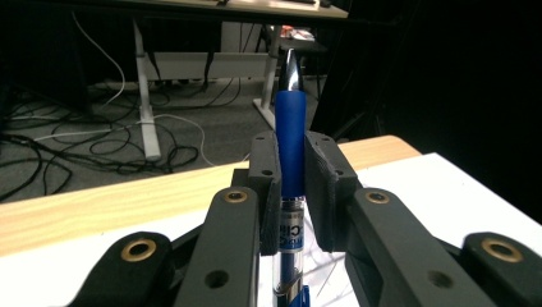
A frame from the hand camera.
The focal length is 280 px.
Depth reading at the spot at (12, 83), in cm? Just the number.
148.1
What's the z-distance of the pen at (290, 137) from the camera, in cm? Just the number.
10.2
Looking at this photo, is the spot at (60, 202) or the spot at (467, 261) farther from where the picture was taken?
spot at (60, 202)
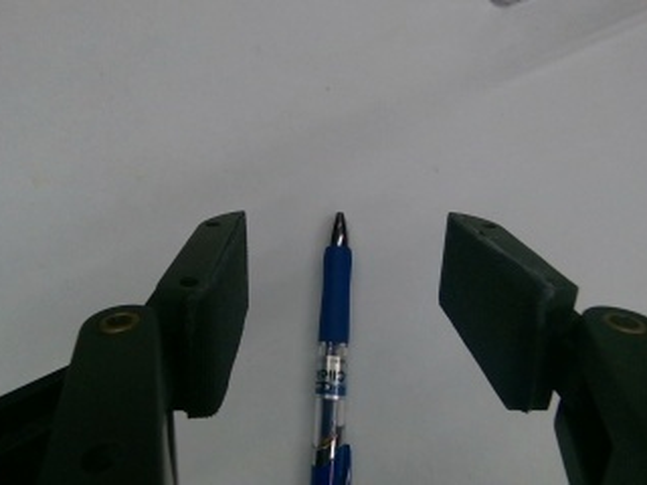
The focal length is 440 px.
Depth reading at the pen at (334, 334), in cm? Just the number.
16.8
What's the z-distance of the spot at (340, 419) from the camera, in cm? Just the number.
16.1
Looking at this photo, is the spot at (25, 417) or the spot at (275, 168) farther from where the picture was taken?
spot at (275, 168)
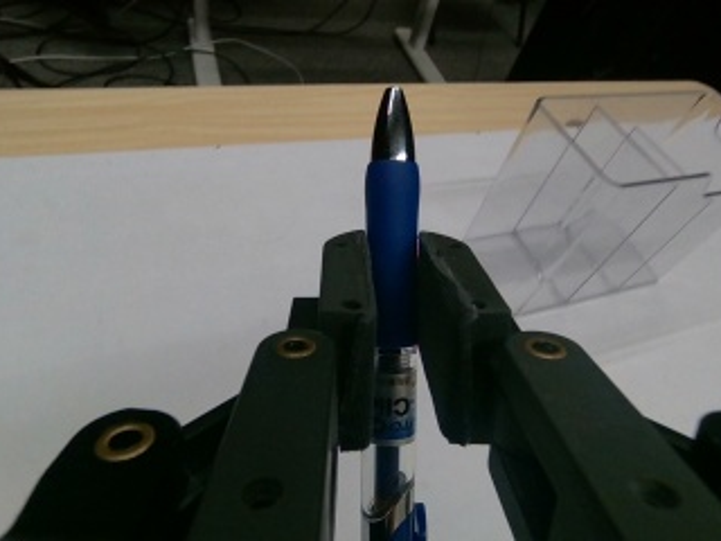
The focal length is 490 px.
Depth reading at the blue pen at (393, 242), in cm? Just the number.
9.5
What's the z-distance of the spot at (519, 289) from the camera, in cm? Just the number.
27.9
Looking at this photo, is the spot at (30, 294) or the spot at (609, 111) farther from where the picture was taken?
spot at (609, 111)
